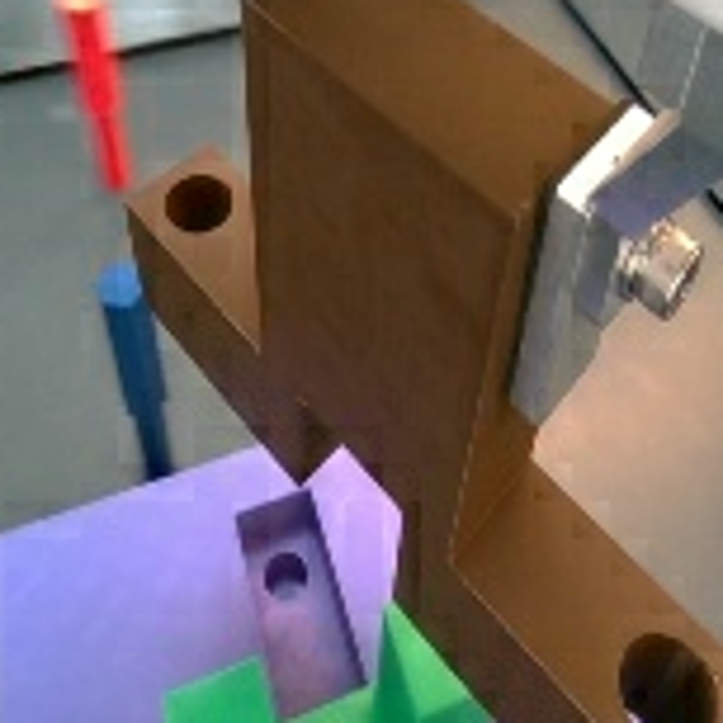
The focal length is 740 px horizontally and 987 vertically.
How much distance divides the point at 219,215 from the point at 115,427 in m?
0.198

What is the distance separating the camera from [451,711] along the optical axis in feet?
0.722

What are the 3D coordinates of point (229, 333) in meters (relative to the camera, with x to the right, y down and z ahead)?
(-0.036, -0.006, 0.204)

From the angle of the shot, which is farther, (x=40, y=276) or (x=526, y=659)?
(x=40, y=276)

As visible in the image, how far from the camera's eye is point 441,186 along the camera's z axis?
118 millimetres

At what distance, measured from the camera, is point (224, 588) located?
0.966 feet

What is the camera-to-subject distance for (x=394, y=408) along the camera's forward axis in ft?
0.507

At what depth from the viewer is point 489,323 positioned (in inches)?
4.77

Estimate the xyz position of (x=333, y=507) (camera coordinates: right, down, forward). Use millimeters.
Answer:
(-12, 47, 316)

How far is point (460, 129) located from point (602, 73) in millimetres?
530

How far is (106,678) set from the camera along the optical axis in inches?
10.76

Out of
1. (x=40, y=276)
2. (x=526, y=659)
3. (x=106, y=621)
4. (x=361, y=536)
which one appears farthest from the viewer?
(x=40, y=276)

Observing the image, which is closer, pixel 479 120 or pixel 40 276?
pixel 479 120

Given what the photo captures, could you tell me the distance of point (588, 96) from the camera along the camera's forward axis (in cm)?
12.7

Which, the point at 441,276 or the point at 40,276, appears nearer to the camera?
the point at 441,276

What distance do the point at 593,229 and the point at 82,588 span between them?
0.812 ft

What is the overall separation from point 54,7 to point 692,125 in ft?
1.875

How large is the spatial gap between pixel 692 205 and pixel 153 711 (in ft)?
1.418

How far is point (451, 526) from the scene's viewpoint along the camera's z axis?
0.156 metres

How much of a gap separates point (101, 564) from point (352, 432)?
0.551 feet

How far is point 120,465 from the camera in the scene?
38.9 centimetres

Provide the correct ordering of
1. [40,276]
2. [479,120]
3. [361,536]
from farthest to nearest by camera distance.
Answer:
[40,276] → [361,536] → [479,120]

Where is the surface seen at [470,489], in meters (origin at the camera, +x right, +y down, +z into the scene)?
(0.022, 0.020, 0.151)
